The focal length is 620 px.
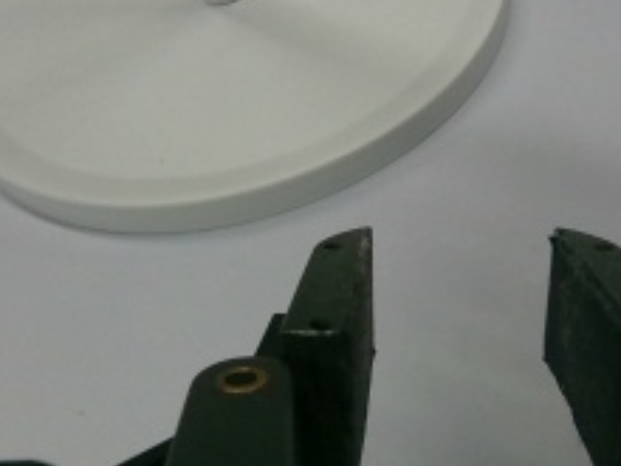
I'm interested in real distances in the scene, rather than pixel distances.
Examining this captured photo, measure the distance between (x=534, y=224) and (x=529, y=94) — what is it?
0.050 metres

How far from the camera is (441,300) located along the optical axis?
0.147m

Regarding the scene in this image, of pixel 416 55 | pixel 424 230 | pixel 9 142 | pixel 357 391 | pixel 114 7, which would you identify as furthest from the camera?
pixel 114 7

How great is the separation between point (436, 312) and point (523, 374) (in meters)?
0.026

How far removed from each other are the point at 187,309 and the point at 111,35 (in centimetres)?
12.0

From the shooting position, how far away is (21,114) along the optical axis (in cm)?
21.7

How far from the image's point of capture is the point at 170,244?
0.180m

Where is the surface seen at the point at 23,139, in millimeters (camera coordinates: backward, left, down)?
(-209, 88, -29)

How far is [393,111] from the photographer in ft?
0.579

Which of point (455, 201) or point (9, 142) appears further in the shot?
point (9, 142)

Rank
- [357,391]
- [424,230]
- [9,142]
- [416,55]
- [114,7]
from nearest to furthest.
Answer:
1. [357,391]
2. [424,230]
3. [416,55]
4. [9,142]
5. [114,7]

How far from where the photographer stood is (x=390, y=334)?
0.477 ft

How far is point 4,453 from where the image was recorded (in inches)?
6.06

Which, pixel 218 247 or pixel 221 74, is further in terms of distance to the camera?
pixel 221 74

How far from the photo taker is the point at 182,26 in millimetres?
228

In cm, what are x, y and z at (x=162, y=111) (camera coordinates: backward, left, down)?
(-20.2, 4.5, -3.8)

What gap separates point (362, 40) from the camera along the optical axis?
200 mm

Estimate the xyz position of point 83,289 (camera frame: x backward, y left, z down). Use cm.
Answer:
(-17.8, 6.0, 1.5)

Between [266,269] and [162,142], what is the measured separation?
56 mm

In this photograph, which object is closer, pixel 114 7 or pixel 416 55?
pixel 416 55

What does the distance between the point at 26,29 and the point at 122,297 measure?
0.132m

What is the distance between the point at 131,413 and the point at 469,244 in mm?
91

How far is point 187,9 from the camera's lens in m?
0.234
